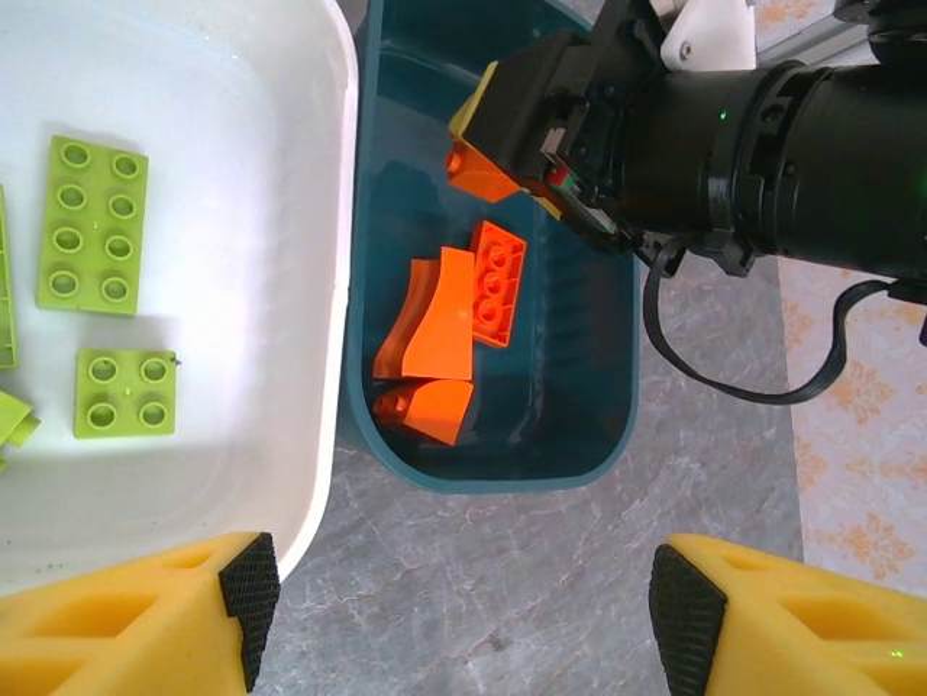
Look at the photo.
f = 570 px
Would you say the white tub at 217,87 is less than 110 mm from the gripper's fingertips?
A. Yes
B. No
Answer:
B
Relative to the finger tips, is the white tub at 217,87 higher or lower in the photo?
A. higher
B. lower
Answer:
A
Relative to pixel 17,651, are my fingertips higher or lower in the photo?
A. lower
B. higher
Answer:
B
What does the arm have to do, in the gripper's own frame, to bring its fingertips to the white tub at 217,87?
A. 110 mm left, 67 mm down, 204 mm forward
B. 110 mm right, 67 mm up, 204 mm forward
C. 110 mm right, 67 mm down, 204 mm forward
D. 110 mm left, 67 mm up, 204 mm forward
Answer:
D
